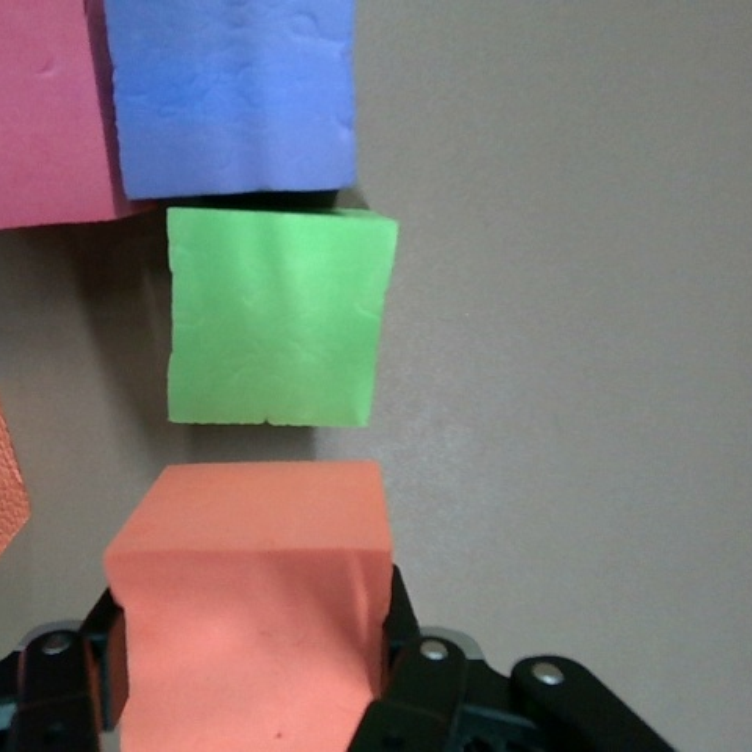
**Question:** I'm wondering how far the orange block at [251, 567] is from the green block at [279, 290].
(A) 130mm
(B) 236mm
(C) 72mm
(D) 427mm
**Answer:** (C) 72mm

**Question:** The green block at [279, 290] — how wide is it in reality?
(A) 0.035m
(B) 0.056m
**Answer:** (B) 0.056m

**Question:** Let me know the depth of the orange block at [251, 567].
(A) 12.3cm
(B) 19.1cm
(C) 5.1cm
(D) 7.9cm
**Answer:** (A) 12.3cm

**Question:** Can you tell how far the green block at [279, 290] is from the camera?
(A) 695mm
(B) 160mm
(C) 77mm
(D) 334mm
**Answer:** (B) 160mm

